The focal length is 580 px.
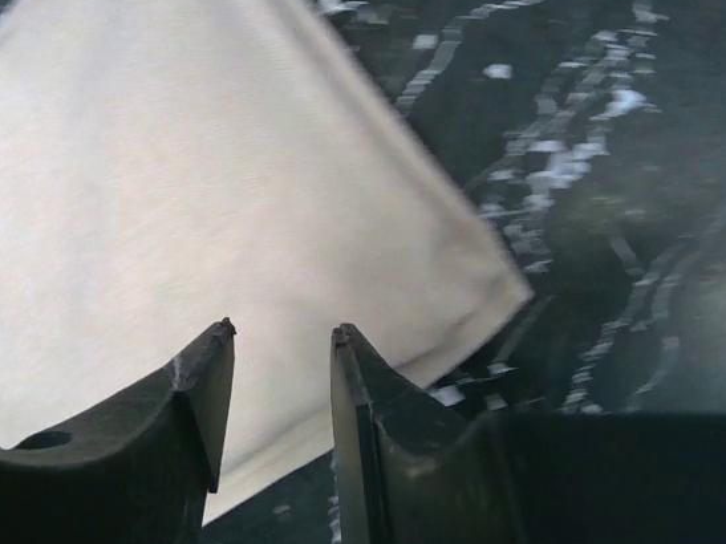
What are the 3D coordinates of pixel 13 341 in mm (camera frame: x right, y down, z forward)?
(-178, 36, 276)

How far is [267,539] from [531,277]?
138 mm

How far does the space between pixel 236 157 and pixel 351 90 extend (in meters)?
0.052

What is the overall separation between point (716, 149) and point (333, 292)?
0.119 metres

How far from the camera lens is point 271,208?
212 mm

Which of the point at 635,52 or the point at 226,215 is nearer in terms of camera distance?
the point at 635,52

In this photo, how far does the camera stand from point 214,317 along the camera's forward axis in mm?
224

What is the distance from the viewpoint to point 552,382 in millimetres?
176

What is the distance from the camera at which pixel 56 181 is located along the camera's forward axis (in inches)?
10.35

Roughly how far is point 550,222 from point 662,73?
49 mm

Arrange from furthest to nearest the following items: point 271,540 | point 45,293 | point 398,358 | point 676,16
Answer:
point 45,293 → point 271,540 → point 398,358 → point 676,16

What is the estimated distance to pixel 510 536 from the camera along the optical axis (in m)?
0.037

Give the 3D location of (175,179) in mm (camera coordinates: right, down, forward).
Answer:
(-78, -38, 231)

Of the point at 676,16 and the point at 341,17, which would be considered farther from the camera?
the point at 341,17

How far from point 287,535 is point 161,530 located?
15.0 cm

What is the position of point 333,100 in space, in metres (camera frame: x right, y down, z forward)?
(-0.011, -0.061, 0.203)

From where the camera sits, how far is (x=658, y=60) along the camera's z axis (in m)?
0.164

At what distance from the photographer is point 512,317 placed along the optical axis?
0.591ft

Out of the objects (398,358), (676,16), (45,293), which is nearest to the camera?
(676,16)

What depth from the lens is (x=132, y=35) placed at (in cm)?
24.1

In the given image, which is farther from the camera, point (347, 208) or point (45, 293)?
point (45, 293)

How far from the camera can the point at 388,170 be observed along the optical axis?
195 mm

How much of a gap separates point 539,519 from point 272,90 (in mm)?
202
